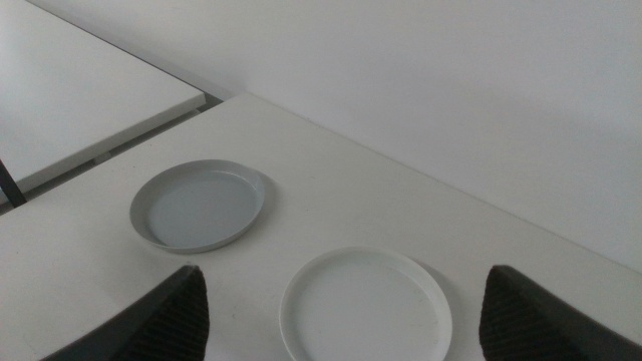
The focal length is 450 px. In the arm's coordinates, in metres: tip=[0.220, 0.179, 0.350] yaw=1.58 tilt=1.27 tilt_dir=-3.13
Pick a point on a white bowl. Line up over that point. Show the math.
White bowl: pixel (366, 307)
Going straight down, the gripper lands: below the picture
Offset right in the picture ≈ 0.045 m
Offset up in the picture ≈ 0.254 m
Picture right, in the arm's axes = (cos(yaw), sin(yaw)) = (cos(1.58), sin(1.58)) = (-0.009, 1.000)
Picture up, in the arm's axes = (-sin(yaw), cos(yaw)) = (-1.000, -0.009)
Move = offset right · picture right + offset up · picture up = 0.045 · (-0.009, 1.000) + 0.254 · (-1.000, -0.009) = (-0.254, 0.043) m
Goal = tip + move = (0.220, 0.179) + (-0.254, 0.043) = (-0.034, 0.222) m
Distance to move = √((-0.254)² + 0.043²) = 0.258 m
Lined up before the move (within 0.02 m)? 0.258 ≥ 0.02, so no
